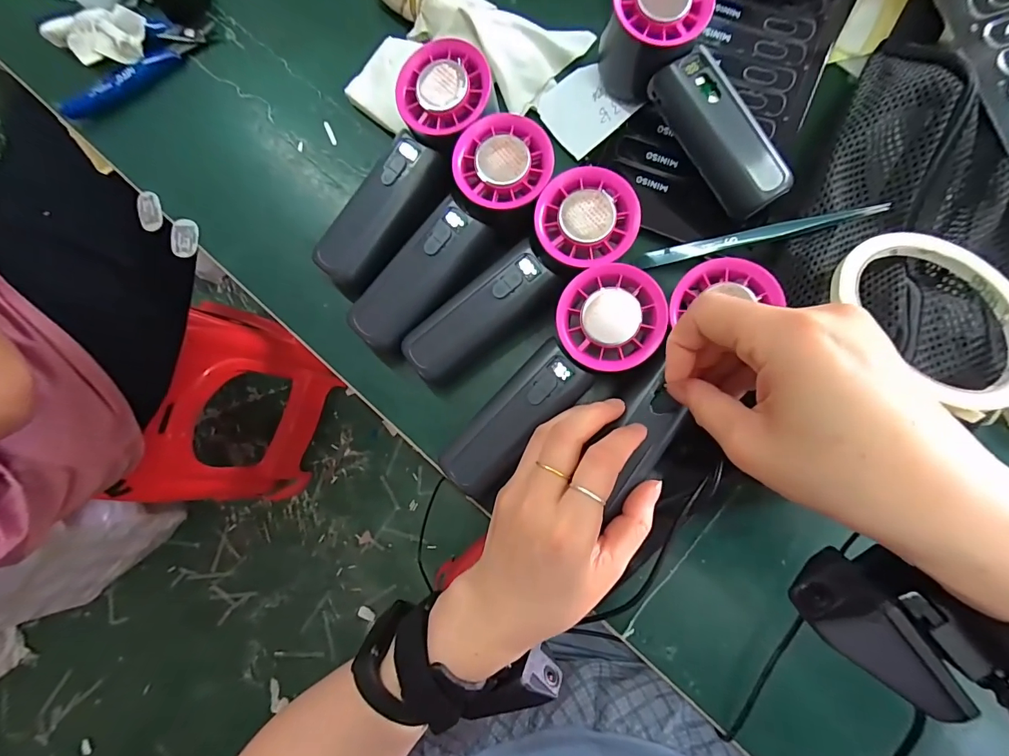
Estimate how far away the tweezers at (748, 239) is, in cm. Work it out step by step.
Opposite edges: (635, 264), (891, 204)
Real span across the view ≈ 15.9 cm
Span in the image = √((891 − 635)² + (264 − 204)²) = 263 px
Focal length ≈ 420 px
Distance from the camera = focal length × real span / span in the image = 420 × 15.9 / 263 = 25.4 cm
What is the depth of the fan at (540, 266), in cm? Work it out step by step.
Opposite edges: (624, 178), (434, 384)
Real span across the view ≈ 17.0 cm
Span in the image = √((624 − 434)² + (384 − 178)²) = 280 px
Distance from the camera = focal length × real span / span in the image = 420 × 17.0 / 280 = 25.5 cm
